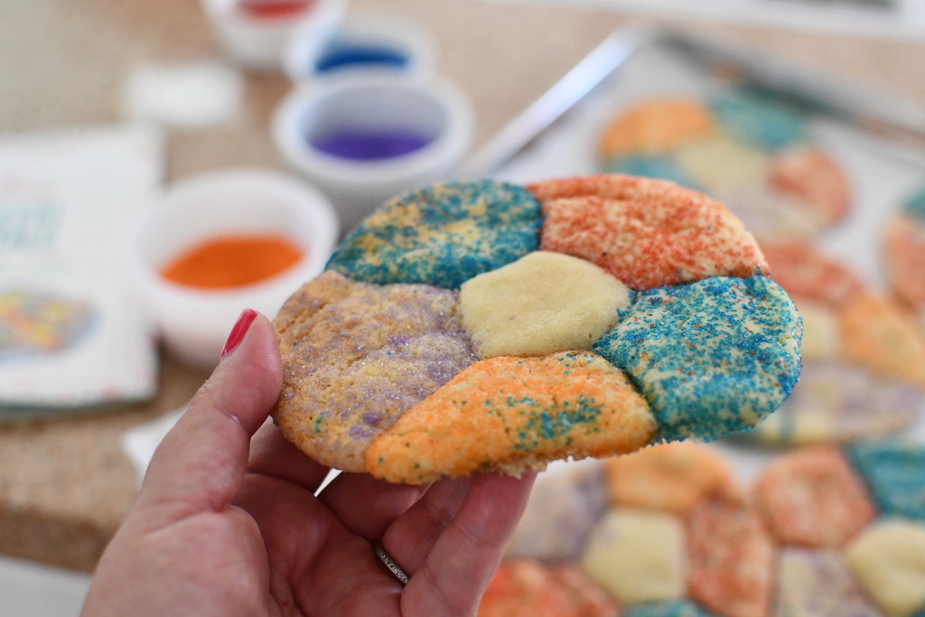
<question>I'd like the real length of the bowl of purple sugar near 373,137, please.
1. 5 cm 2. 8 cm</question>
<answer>2. 8 cm</answer>
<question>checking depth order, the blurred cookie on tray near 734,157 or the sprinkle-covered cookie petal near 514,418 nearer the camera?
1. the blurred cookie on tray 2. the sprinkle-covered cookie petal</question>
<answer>2. the sprinkle-covered cookie petal</answer>
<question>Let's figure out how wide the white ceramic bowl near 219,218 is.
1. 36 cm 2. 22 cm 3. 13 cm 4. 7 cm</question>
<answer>4. 7 cm</answer>
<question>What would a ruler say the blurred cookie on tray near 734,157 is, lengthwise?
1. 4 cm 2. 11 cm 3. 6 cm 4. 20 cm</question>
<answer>2. 11 cm</answer>
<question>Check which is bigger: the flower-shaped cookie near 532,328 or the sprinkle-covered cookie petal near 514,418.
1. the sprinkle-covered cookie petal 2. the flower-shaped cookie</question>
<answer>2. the flower-shaped cookie</answer>
